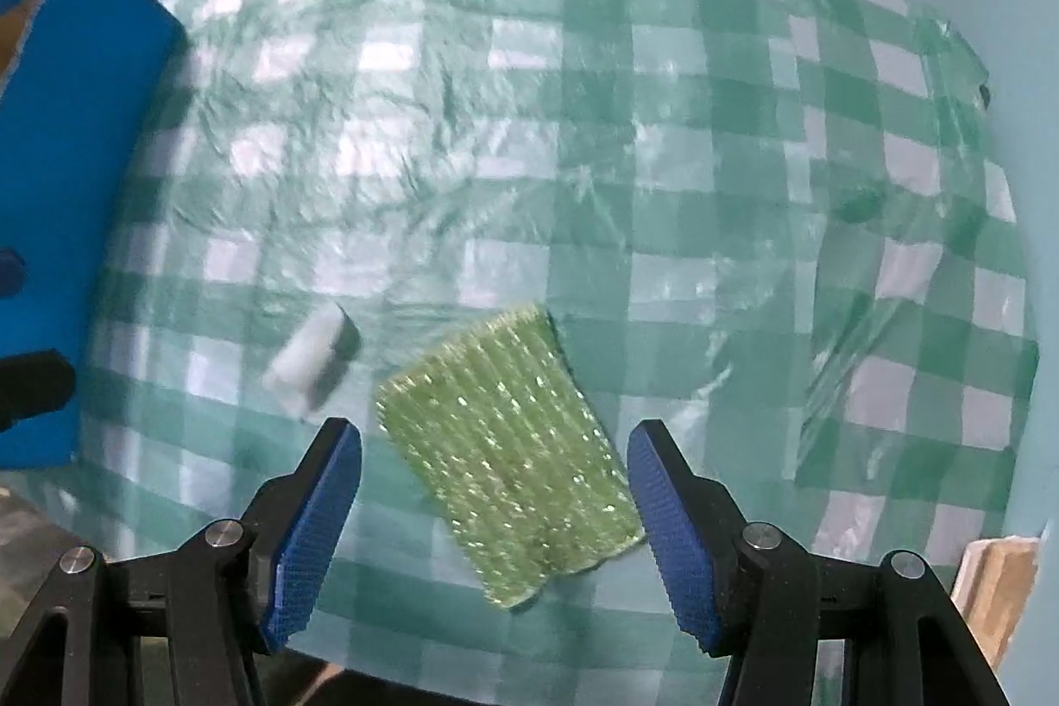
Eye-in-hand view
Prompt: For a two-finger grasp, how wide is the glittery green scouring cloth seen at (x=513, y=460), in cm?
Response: That'd be about 7.2 cm.

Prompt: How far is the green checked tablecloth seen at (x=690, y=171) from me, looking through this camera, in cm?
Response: Looks like 21.4 cm.

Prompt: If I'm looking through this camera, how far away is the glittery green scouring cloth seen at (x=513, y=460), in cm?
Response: Its depth is about 19.3 cm.

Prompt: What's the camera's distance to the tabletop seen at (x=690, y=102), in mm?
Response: Maybe 219 mm.

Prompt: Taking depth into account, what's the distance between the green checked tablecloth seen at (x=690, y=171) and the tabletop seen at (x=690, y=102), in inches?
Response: Somewhere around 1.4 in.

